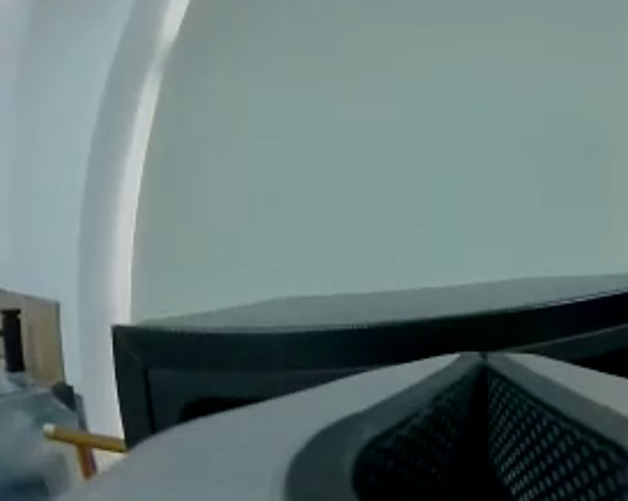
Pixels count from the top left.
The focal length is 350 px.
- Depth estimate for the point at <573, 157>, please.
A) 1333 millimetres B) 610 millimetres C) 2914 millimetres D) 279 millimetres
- B)
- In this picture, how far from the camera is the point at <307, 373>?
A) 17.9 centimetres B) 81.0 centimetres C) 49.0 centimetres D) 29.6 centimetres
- A)
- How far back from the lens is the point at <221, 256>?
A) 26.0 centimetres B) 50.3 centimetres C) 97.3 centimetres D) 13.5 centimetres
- C)
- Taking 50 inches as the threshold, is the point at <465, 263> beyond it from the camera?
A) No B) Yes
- A)
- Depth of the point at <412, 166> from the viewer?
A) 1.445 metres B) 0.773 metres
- B)
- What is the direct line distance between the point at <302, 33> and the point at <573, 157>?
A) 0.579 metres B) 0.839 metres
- B)
